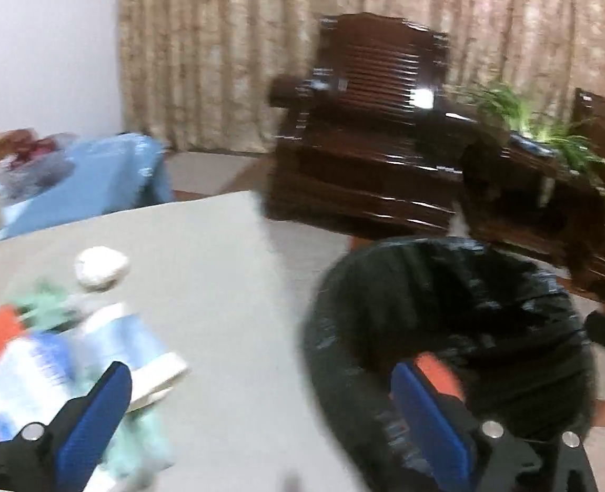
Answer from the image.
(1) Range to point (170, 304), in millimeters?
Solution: 329
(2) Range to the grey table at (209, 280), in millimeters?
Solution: 368
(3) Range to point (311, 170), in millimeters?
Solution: 1282
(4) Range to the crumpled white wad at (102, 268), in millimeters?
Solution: 319
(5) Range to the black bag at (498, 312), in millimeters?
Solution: 388
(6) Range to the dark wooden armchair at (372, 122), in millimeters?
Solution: 1615
